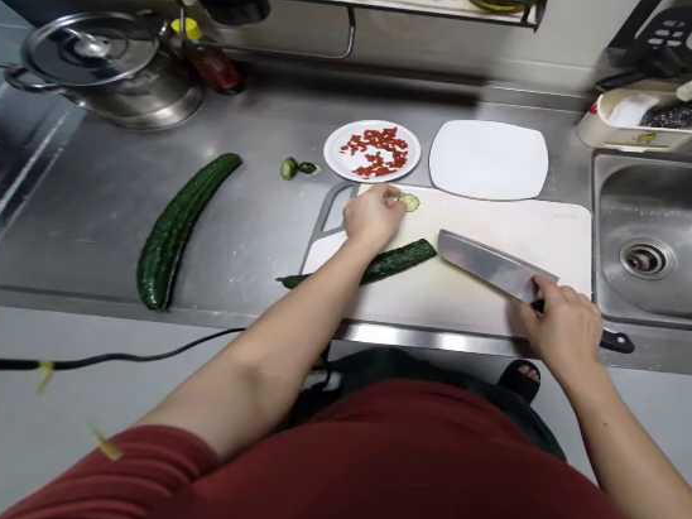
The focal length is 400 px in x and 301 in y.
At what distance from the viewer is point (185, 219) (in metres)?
0.605

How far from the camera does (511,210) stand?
1.776ft

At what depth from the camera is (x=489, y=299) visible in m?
0.516

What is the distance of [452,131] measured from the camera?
1.885ft

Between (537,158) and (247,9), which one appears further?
(537,158)

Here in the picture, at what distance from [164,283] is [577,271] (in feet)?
1.790

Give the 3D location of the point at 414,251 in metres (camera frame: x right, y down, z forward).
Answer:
(0.090, -0.013, 0.512)

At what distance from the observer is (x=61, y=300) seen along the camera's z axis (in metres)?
0.622

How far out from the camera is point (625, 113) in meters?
0.508

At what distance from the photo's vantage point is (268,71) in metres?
0.697

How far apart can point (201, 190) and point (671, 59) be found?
2.149 ft

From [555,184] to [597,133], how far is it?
0.130 meters

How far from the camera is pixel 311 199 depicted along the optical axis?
2.003 ft

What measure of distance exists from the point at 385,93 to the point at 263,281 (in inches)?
18.08

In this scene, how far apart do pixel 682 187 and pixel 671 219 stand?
0.283 feet

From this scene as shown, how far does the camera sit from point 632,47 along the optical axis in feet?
1.287

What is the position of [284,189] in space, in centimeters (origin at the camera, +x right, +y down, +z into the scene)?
(-8.7, -14.1, 62.6)

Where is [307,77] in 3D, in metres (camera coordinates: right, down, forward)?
(-0.065, -0.422, 0.687)

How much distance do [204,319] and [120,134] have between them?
417mm
